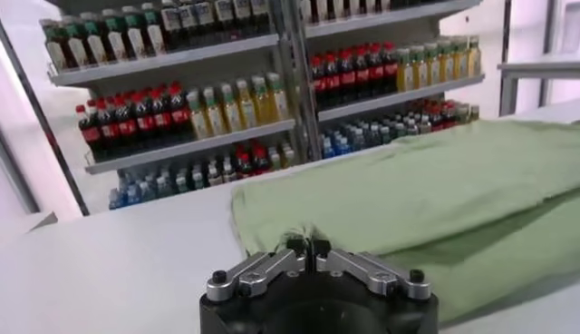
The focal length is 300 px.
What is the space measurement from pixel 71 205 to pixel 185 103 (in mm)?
1256

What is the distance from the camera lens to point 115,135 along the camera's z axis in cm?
119.8

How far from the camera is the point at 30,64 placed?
1.08 m

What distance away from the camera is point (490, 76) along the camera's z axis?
2027 millimetres

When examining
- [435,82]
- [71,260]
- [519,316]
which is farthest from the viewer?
[435,82]

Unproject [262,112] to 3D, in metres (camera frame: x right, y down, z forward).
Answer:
(-0.120, -0.254, 1.299)

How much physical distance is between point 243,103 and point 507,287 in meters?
1.16

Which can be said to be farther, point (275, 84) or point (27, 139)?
point (27, 139)

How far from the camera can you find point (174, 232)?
39.4cm

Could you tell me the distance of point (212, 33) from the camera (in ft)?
3.94

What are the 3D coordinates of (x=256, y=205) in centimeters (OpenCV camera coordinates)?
(-4.3, 4.4, 39.1)

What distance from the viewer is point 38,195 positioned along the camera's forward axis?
182.9 cm

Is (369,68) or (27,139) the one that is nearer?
(369,68)

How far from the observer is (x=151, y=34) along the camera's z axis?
1139 millimetres

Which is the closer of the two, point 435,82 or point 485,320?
point 485,320

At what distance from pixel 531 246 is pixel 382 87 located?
1.25 meters

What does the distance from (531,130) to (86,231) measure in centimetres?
71.9

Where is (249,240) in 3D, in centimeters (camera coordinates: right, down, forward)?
(-4.2, 7.2, 31.1)

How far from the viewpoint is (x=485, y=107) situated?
2.11 metres

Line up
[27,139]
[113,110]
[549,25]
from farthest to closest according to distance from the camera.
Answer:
[549,25], [27,139], [113,110]

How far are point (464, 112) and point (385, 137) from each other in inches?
16.49

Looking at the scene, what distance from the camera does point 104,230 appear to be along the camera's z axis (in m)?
0.44

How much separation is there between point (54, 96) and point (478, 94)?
2419mm
